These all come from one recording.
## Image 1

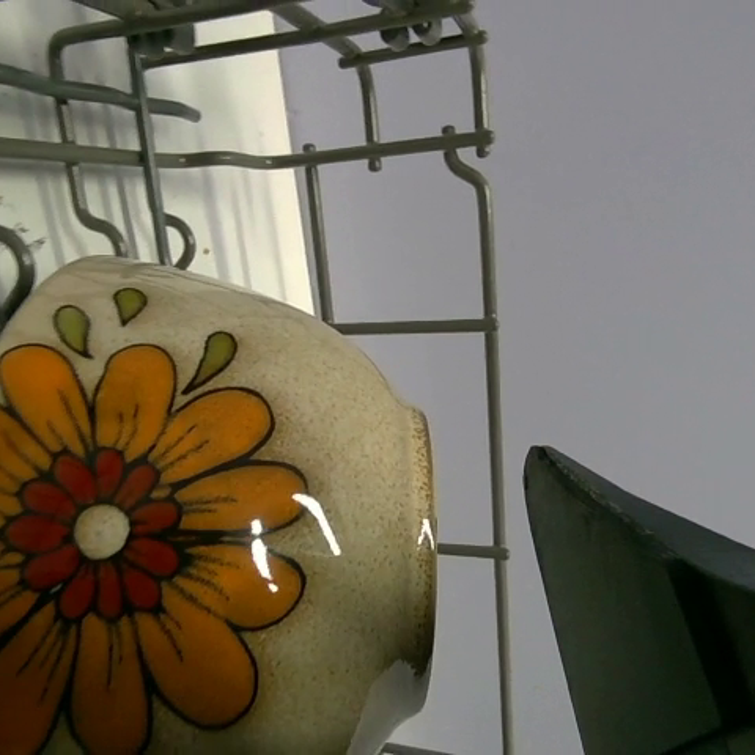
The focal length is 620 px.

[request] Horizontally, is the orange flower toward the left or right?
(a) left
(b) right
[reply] a
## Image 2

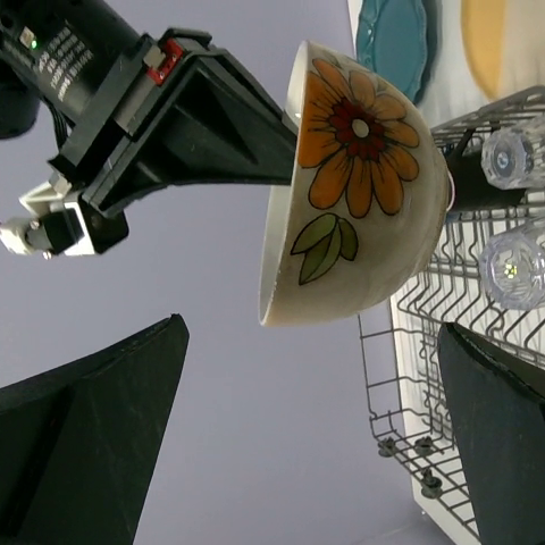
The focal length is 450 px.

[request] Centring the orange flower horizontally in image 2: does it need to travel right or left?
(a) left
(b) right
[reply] a
